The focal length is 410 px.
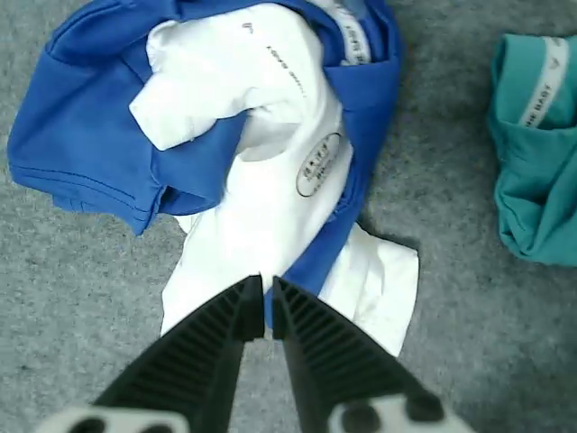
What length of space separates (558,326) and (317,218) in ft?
0.546

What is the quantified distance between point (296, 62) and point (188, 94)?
50 mm

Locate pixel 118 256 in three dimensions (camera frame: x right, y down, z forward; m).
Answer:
(-0.116, 0.027, 0.282)

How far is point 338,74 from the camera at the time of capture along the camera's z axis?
6.79 inches

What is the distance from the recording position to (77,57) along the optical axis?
0.632ft

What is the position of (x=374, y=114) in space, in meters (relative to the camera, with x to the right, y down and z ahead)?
(0.040, -0.047, 0.184)

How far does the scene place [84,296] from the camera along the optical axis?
29.0 centimetres

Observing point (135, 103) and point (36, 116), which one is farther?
point (36, 116)

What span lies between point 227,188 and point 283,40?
70 mm

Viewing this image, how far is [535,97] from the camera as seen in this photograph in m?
0.212

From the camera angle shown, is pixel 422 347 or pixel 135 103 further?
pixel 422 347

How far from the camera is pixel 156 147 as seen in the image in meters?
0.188

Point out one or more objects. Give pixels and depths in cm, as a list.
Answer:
- white shirt (261, 180): 18.0 cm
- blue shirt (81, 136): 24.0 cm

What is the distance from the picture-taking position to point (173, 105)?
0.600 ft

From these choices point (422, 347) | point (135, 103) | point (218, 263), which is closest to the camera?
point (135, 103)

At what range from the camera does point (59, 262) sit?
28.9 cm

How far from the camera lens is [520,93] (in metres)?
0.211

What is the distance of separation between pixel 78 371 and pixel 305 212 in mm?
224
